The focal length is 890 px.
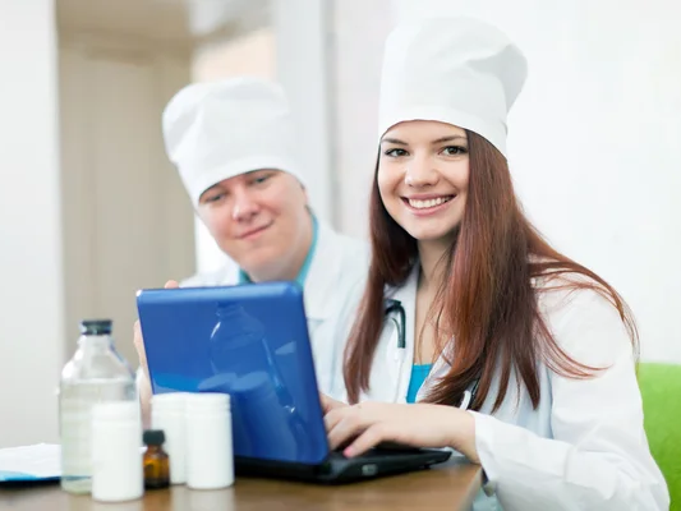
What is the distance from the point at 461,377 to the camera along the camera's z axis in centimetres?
146

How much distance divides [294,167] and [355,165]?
781 mm

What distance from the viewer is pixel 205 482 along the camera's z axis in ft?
3.40

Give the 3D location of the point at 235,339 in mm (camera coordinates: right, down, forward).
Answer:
(-124, 99, 1053)

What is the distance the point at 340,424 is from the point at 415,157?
2.06ft

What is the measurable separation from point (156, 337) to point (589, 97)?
5.10 ft

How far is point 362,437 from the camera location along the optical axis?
3.61 ft

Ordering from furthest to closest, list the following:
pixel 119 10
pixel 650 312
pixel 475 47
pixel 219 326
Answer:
pixel 119 10 → pixel 650 312 → pixel 475 47 → pixel 219 326

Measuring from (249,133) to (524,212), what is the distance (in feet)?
2.74

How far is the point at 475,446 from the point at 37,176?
193 cm

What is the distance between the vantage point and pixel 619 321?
142 centimetres

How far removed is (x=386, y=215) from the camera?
176cm

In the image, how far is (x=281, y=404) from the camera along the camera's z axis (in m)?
1.04

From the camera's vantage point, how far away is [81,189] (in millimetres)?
3506

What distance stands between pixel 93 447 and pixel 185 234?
9.12ft

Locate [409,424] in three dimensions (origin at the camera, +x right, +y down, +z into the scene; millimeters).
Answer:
(88, 216, 1136)

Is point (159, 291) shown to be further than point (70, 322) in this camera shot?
No

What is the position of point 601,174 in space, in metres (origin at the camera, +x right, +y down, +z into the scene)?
(0.66, -0.21, 2.27)

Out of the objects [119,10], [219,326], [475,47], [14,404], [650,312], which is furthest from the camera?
[119,10]

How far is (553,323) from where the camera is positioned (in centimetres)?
145

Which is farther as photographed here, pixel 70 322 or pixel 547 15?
pixel 70 322

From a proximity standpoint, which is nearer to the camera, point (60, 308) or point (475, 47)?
point (475, 47)

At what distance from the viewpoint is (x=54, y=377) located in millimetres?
2698
